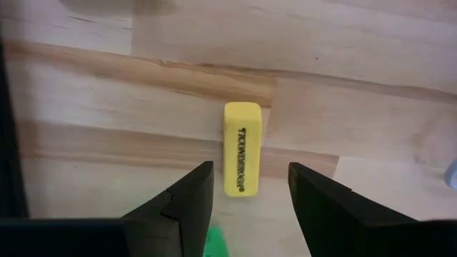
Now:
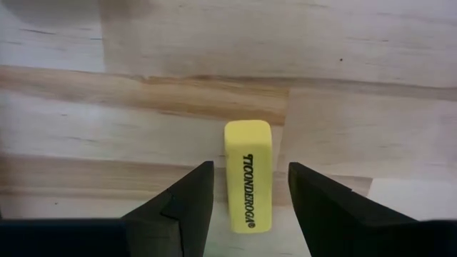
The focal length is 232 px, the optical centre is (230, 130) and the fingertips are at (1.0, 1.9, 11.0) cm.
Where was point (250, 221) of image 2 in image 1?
[240, 186]
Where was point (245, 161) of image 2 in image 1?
[239, 133]
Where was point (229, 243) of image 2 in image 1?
[221, 207]
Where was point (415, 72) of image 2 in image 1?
[371, 72]
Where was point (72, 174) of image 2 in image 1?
[92, 141]
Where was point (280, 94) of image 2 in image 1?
[270, 83]
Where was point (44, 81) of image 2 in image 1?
[79, 59]
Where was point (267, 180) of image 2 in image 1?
[256, 153]
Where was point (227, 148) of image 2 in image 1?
[225, 124]
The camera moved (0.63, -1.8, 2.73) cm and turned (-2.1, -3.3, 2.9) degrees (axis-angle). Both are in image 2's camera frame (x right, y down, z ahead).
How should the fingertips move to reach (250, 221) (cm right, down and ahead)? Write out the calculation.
Match in image 1: (240, 186)
Lens distortion: small
Without the rotation = (240, 186) rotated by (2.1, 3.3, -2.9) degrees = (256, 176)
Shift in y = 176 - 221 = -45 px
Pixels from centre = 176 - 130 = 46 px
Depth = (focal length * move down - pixels from centre * move ahead) / shift = (232 * (-1.8) - 46 * 2.73) / (-45) = (-417.6 - 125.58) / (-45) = -543.18 / (-45) = 12.1 cm
Right of the camera = (x - centre x) * depth / focal length = (250 - 230) * 12.1 / 232 = 1.0 cm
Down from the camera = (y - centre y) * depth / focal length = (221 - 130) * 12.1 / 232 = 4.7 cm
Offset = (right, down, depth) - fingertips = (1.0, 4.7, 12.1) - (1.0, 1.9, 11.0) = (0.0, 2.8, 1.1) cm
Between the fingers? no
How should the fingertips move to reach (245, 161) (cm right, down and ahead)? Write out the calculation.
Match in image 1: (239, 133)
Lens distortion: small
Without the rotation = (239, 133) rotated by (2.1, 3.3, -2.9) degrees = (252, 124)
Shift in y = 124 - 161 = -37 px
Pixels from centre = 124 - 130 = -6 px
Depth = (focal length * move down - pixels from centre * move ahead) / shift = (232 * (-1.8) - (-6) * 2.73) / (-37) = (-417.6 - (-16.38)) / (-37) = -401.22 / (-37) = 10.8 cm
Right of the camera = (x - centre x) * depth / focal length = (245 - 230) * 10.8 / 232 = 0.7 cm
Down from the camera = (y - centre y) * depth / focal length = (161 - 130) * 10.8 / 232 = 1.4 cm
Offset = (right, down, depth) - fingertips = (0.7, 1.4, 10.8) - (1.0, 1.9, 11.0) = (-0.3, -0.5, -0.2) cm
Between the fingers? yes
